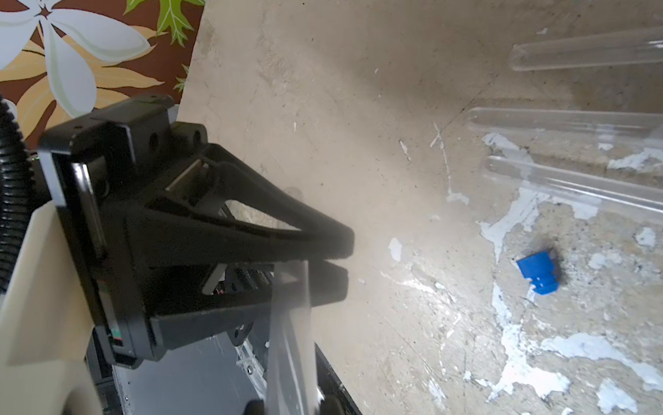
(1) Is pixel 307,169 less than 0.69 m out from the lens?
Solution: Yes
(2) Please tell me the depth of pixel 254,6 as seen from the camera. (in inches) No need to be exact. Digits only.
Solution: 17
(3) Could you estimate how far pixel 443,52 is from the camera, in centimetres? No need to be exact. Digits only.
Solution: 26
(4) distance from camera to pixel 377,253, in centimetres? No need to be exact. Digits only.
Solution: 30
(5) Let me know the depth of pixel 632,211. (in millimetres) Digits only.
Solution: 195
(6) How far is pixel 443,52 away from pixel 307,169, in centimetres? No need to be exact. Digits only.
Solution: 15
